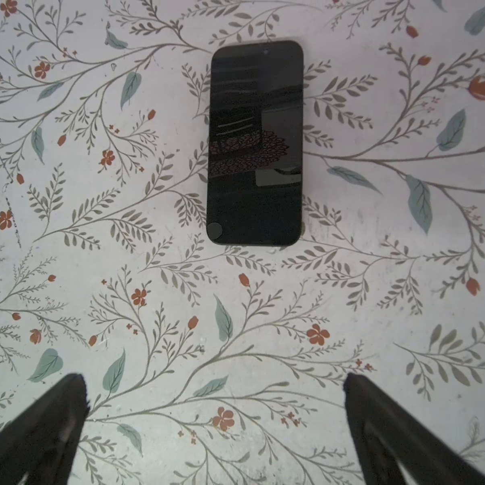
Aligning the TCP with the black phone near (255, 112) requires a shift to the right.
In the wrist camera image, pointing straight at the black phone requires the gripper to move up.
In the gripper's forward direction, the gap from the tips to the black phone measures 17 centimetres.
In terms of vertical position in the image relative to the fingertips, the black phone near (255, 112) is further up.
